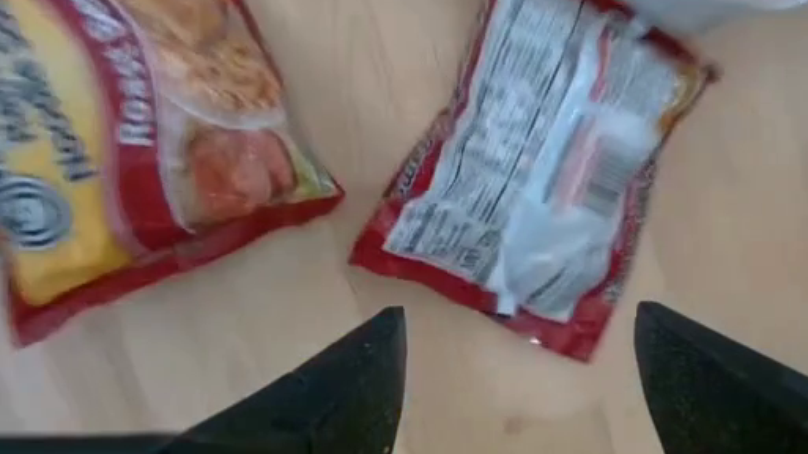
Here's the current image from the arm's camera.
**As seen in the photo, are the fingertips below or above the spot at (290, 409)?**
above

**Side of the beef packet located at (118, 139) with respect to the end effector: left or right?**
left

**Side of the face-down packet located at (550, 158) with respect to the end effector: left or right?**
right

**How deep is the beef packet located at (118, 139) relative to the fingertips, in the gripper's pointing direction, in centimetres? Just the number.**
7.6

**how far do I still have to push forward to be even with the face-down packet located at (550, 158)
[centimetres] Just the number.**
12.4

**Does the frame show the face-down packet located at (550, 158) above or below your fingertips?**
above

